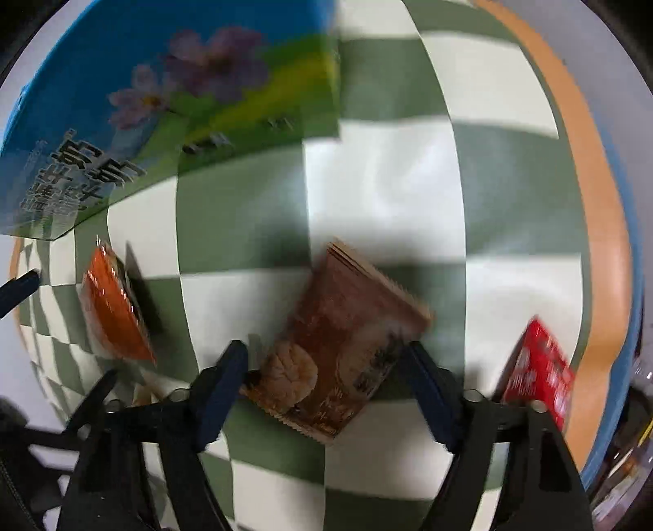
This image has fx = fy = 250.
viewer distance to the brown snack packet near (x=342, y=351) ... 12.2 cm
further back: pixel (x=512, y=241) or pixel (x=185, y=256) ... Pixel (x=185, y=256)
depth to pixel (x=454, y=153) ... 10.4 cm
camera depth of pixel (x=516, y=136) ... 9.4 cm
